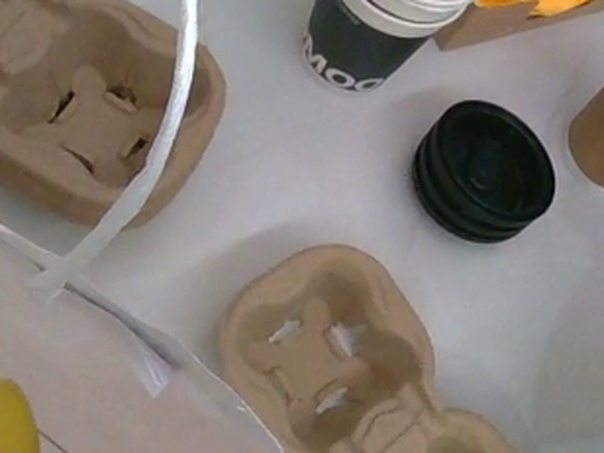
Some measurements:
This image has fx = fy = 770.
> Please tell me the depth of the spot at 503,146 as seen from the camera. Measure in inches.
19.8 inches
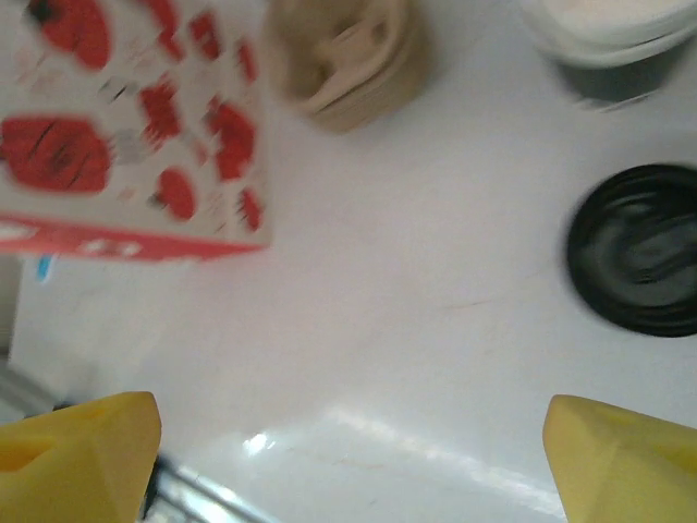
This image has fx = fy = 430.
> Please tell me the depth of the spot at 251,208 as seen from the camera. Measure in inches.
14.9 inches
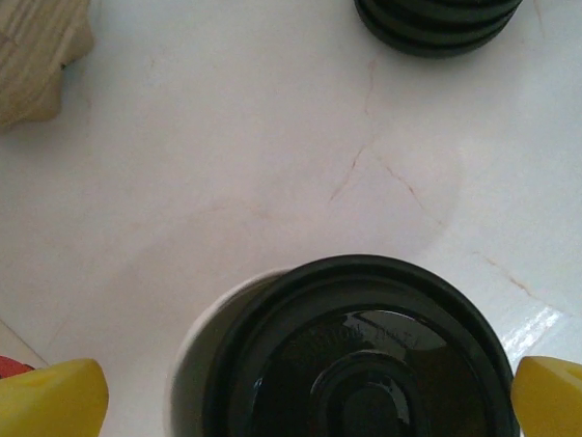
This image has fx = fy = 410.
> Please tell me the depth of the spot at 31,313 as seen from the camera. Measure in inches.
8.6 inches
